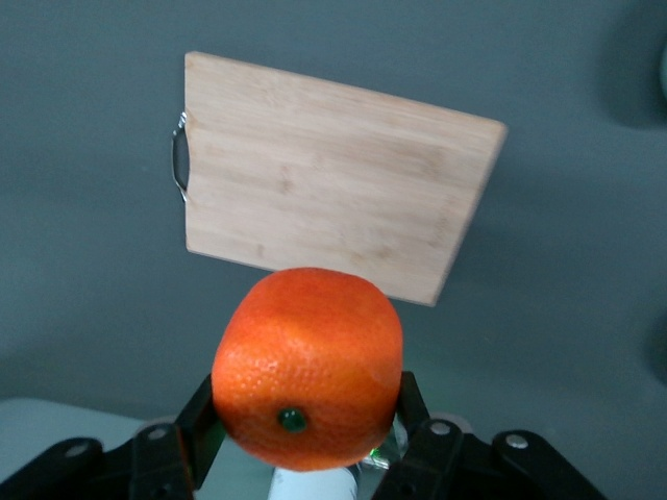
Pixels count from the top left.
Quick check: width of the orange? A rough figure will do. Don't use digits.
Six centimetres
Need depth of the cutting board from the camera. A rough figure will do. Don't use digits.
Forty-five centimetres
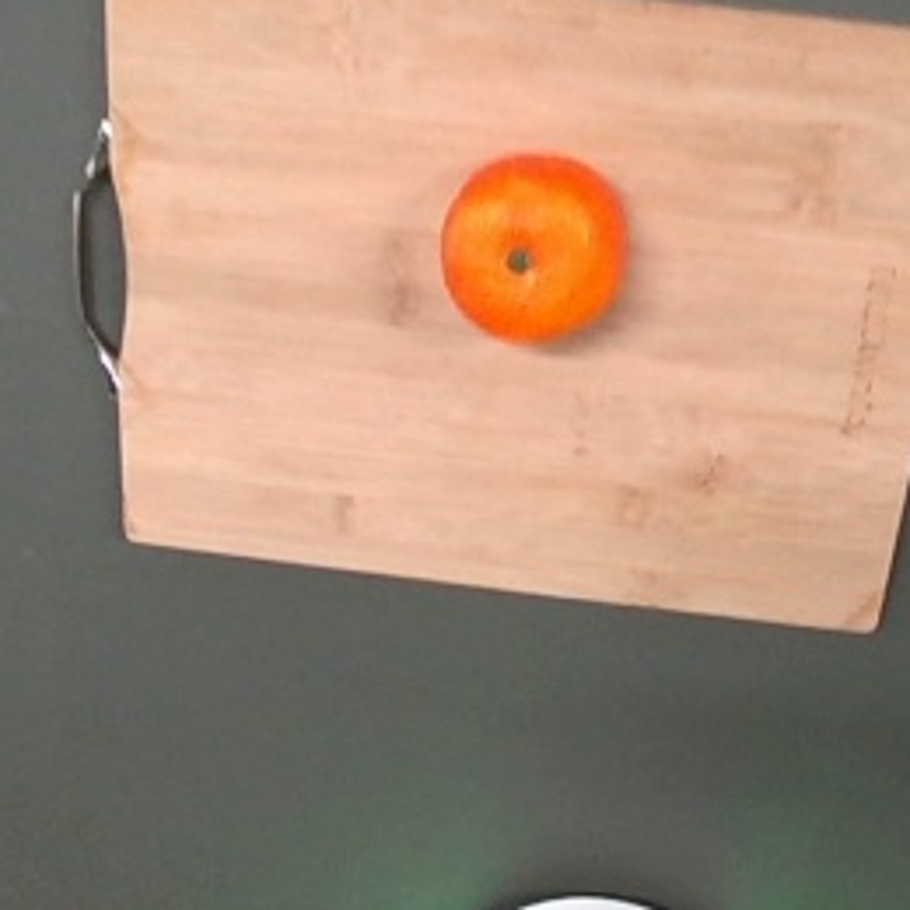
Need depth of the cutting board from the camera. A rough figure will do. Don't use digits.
Fifty-five centimetres
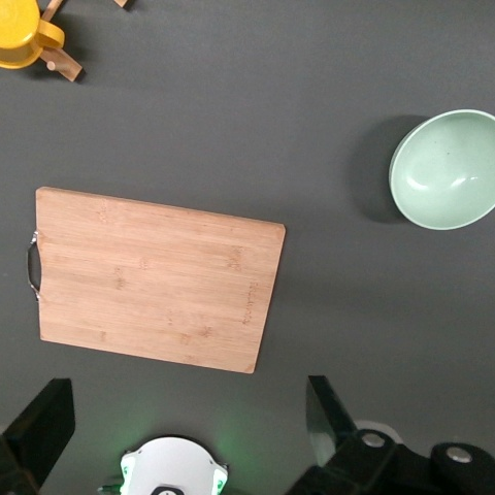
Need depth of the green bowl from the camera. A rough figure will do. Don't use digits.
Forty-eight centimetres
